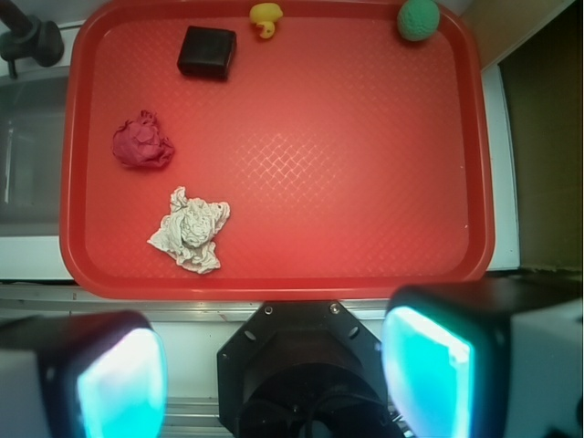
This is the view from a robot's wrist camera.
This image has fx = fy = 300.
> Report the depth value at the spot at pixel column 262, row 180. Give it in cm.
29.2
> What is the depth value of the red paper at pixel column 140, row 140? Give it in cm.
27.7
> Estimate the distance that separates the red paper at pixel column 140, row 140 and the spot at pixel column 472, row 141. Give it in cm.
32.3
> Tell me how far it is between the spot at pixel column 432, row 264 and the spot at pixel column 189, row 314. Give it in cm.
24.1
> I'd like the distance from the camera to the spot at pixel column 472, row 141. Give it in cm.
29.1
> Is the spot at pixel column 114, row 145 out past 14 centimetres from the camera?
yes
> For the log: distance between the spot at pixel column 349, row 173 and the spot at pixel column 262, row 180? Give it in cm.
8.5
